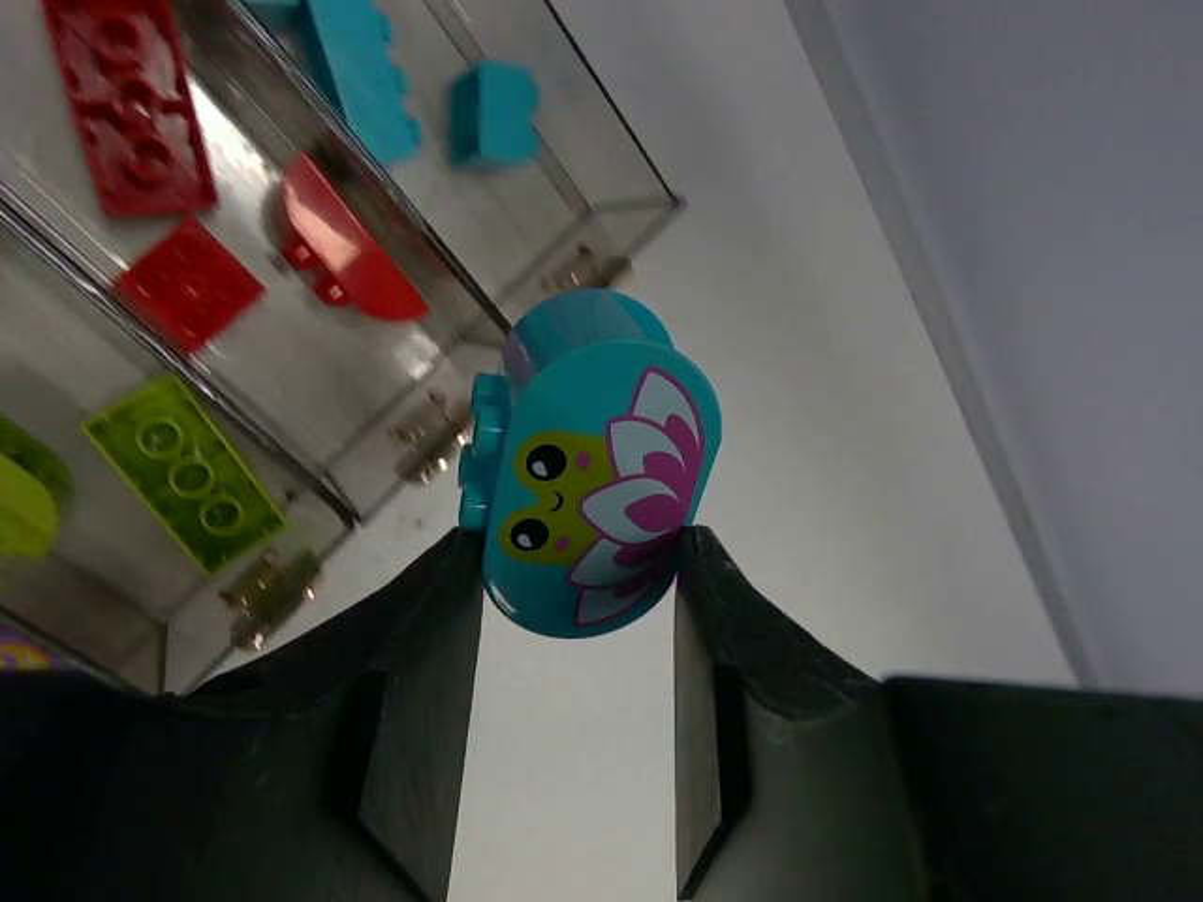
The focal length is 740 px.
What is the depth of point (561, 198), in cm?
30.5
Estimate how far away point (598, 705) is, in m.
0.375
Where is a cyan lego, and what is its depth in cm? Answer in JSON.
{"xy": [344, 32], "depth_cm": 22.3}
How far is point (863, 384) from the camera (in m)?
0.418
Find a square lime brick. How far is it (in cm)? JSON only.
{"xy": [160, 440], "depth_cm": 23.4}
